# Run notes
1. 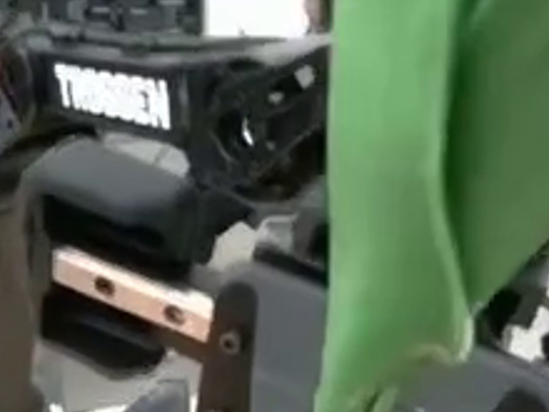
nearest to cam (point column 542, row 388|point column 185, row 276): Point column 542, row 388.
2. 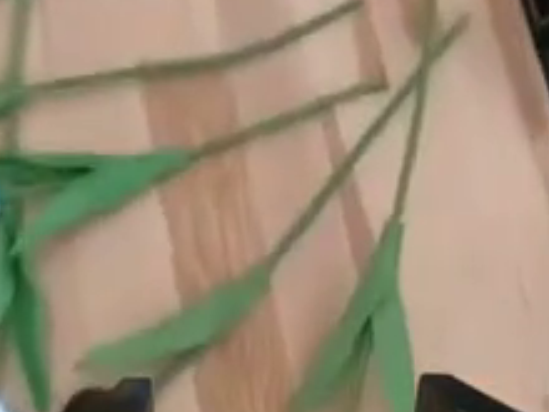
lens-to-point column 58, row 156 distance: 0.37 m.
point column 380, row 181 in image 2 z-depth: 0.43 m.
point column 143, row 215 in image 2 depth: 0.38 m.
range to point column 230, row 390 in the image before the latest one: 0.19 m.
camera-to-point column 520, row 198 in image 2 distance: 0.45 m.
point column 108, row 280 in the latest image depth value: 0.36 m.
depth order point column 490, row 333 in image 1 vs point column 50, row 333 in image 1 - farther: Point column 50, row 333 in image 1.
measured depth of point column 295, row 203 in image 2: 0.41 m.
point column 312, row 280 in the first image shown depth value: 0.18 m.
